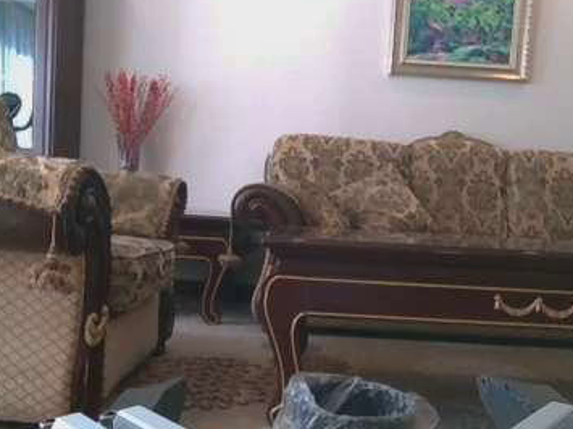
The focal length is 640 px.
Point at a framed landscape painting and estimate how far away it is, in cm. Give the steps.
Position in the image: (464, 13)
Edges: (395, 17), (530, 24)
Apparent size = √((530 - 395)² + (24 - 17)²) = 135 px
Actual size ≈ 77.4 cm
Distance from the camera = focal length × actual size / apparent size = 640 × 77.4 / 135 = 366.9 cm
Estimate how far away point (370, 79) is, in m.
3.67
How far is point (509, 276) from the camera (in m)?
1.65
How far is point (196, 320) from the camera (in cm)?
300.7
